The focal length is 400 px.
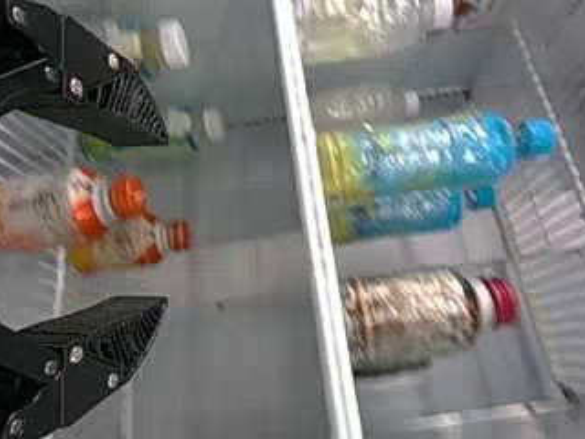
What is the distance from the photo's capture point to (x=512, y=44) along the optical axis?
585 millimetres

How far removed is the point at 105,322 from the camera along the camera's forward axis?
142mm

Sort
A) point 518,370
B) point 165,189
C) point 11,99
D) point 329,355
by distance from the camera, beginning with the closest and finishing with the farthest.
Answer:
point 11,99, point 329,355, point 518,370, point 165,189

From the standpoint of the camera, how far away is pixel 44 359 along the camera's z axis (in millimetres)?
112

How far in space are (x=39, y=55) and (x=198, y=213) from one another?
53.0 cm

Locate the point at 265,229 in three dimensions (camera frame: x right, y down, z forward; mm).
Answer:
(-41, 16, 619)

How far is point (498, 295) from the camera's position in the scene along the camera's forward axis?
0.282m

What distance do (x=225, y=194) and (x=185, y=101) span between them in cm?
15.5

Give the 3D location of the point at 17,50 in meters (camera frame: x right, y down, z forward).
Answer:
(-0.081, -0.050, 0.118)

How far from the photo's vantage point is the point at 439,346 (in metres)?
0.274

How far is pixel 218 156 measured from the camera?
2.214 feet

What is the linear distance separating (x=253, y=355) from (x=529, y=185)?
18.45 inches

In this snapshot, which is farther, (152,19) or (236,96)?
(236,96)

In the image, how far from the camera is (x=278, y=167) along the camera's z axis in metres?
0.655

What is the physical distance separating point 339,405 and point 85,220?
0.248 meters

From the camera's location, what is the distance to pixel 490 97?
65.9cm

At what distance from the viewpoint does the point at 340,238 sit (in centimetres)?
43.5

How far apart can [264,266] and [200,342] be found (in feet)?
0.464

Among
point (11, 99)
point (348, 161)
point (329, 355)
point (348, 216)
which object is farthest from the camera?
point (348, 216)

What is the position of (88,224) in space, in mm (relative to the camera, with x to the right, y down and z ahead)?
(-169, 4, 331)

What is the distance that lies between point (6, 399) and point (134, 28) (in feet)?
1.155

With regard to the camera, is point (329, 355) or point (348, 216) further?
point (348, 216)

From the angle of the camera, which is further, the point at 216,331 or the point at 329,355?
the point at 216,331
